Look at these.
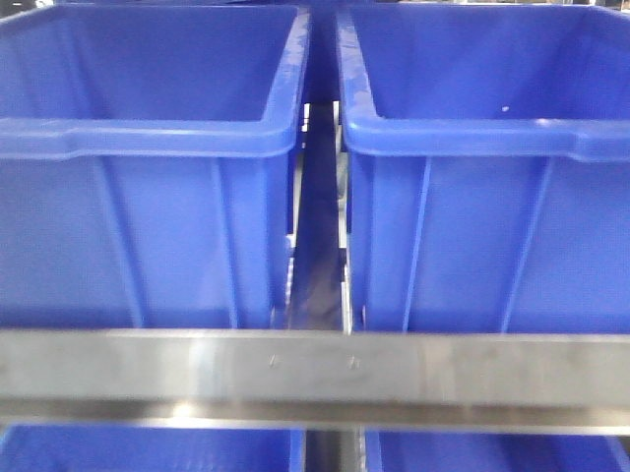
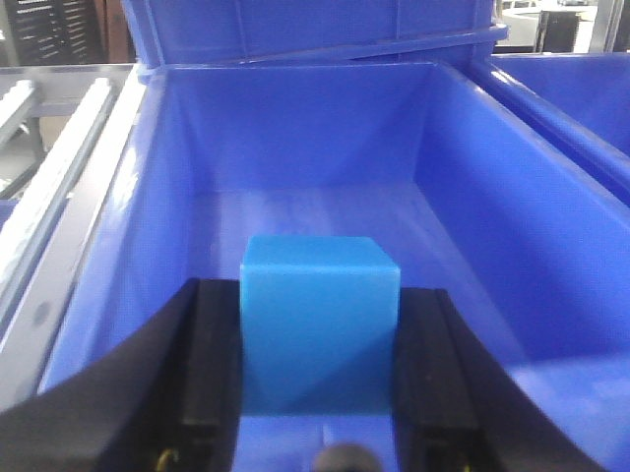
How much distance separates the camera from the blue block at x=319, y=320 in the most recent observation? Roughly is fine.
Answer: 10 centimetres
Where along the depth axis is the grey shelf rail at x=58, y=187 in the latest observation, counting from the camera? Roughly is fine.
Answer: 70 centimetres
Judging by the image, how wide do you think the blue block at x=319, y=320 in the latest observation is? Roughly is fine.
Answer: 3 centimetres
